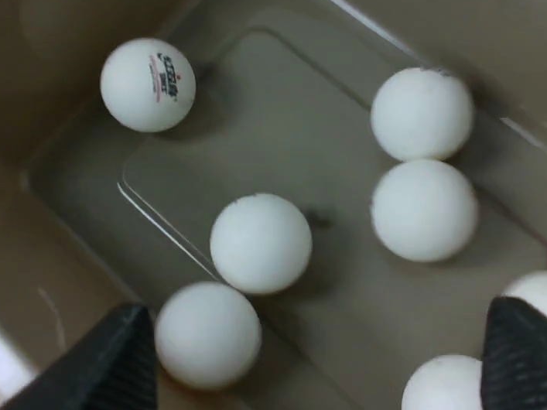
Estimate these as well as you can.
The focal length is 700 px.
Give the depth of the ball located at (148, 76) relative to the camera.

288 millimeters

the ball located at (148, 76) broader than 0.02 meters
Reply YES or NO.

YES

